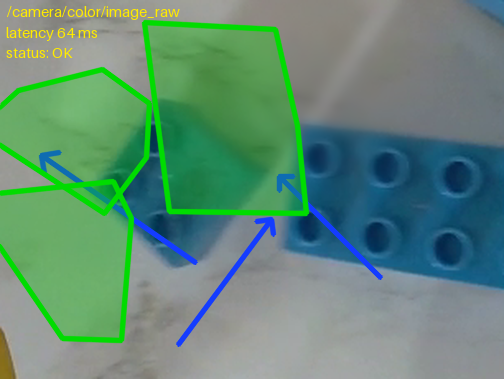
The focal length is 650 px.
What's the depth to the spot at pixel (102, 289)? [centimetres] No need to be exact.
20 cm
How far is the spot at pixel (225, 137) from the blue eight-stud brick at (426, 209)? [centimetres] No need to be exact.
6 cm
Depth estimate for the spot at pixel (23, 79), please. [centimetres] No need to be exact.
21 cm
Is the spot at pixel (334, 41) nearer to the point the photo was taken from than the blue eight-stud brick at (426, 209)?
nope
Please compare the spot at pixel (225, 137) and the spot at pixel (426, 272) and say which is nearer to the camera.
the spot at pixel (426, 272)
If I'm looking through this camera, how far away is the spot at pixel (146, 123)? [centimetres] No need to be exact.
17 cm
